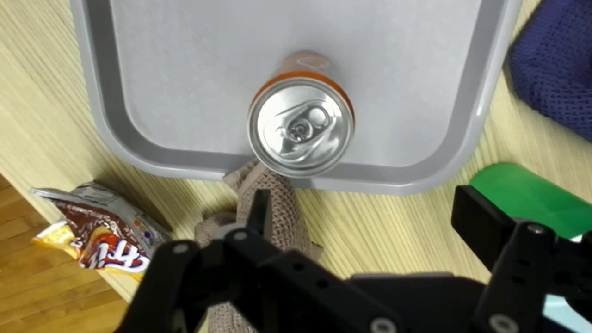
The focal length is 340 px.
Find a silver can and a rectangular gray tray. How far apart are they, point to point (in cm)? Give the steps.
Silver can: pixel (301, 111), depth ≈ 16.9 cm
Rectangular gray tray: pixel (181, 56), depth ≈ 26.1 cm
Gap in the image plane ≈ 10.8 cm
Depth gap = 26.1 - 16.9 = 9.2 cm
Total distance = sqrt(gap in the image plane^2 + depth gap^2) = sqrt(10.8^2 + 9.2^2) = 14.2 cm
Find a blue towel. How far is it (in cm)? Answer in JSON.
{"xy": [551, 50], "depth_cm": 24.2}
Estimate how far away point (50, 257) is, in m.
1.311
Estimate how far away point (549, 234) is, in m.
0.105
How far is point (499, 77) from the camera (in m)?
0.258
